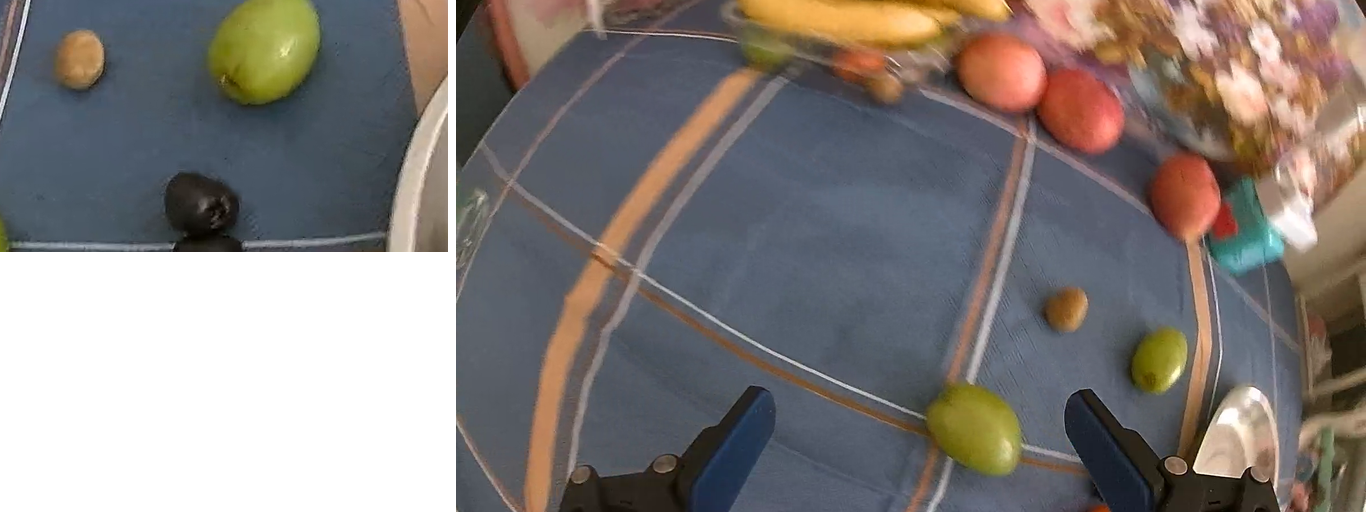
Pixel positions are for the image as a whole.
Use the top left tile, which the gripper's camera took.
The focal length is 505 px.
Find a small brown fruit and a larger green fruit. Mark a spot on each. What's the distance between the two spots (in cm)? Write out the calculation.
Small brown fruit: pixel (81, 59), depth ≈ 20.8 cm
Larger green fruit: pixel (265, 45), depth ≈ 17.6 cm
Offset in the image plane ≈ 7.6 cm
Depth offset = 20.8 - 17.6 = 3.2 cm
Straight-line distance = √(offset in the image plane² + depth offset²) = √(7.6² + 3.2²) = 8.2 cm
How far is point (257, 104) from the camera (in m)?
0.20
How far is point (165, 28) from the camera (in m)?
0.23
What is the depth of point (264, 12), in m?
0.18
